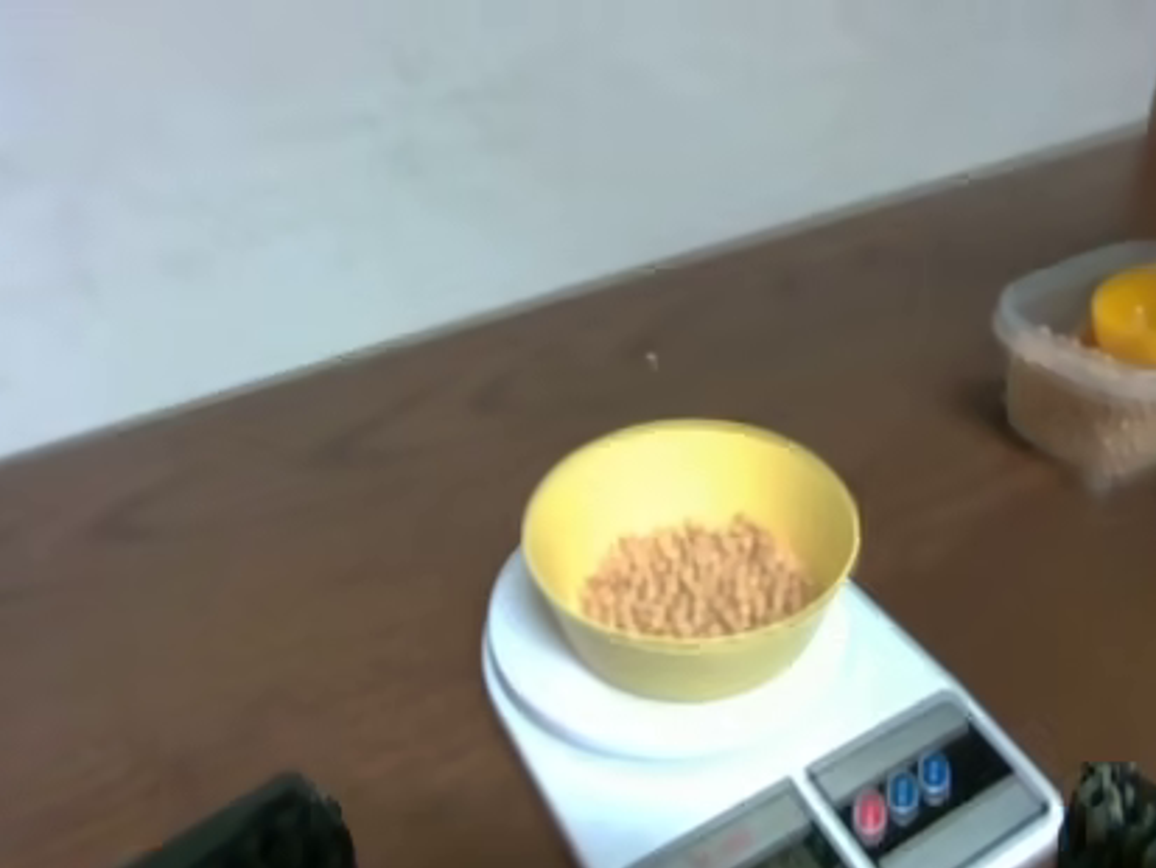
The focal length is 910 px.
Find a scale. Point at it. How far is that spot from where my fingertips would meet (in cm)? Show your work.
Where the fingertips would meet: pixel (698, 827), depth ~ 9.5 cm
Scale: pixel (796, 816), depth ~ 30.4 cm
Forward = object depth - fingertip depth = 30.4 - 9.5 = 20.9 cm
Right of the fingertips ~ 3.1 cm
Down from the fingertips ~ 7.0 cm
Total distance = sqrt(forward**2 + right**2 + down**2) = sqrt(20.9**2 + 3.1**2 + 7.0**2) = 22.3 cm
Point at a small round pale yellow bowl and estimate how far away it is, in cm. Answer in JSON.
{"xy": [673, 471], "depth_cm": 37.5}
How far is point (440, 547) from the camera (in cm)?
44.0
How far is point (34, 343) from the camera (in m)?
0.48
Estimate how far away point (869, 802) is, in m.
0.31
